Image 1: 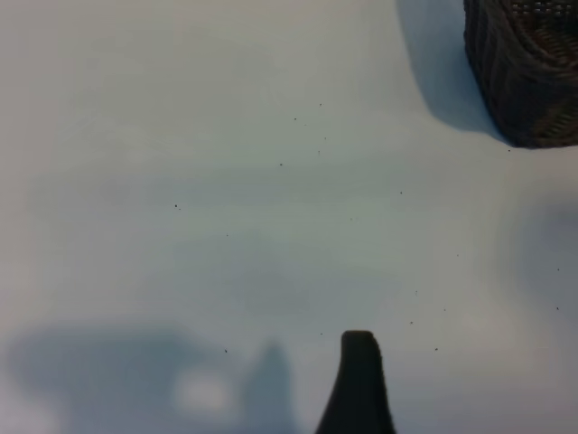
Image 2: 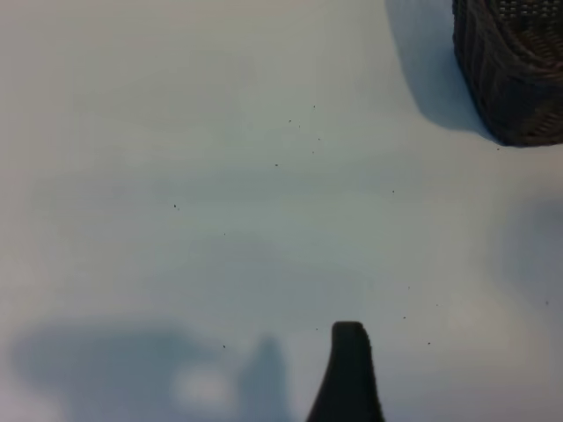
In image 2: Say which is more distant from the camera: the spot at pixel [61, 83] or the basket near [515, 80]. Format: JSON {"result": "spot at pixel [61, 83]"}
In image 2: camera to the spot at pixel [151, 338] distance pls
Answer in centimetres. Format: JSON {"result_cm": 25}
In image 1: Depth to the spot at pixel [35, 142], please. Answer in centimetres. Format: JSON {"result_cm": 30}
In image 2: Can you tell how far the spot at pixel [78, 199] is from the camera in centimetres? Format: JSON {"result_cm": 29}
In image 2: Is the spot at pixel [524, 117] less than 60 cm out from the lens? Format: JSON {"result": true}
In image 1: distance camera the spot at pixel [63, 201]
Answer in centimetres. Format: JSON {"result_cm": 28}
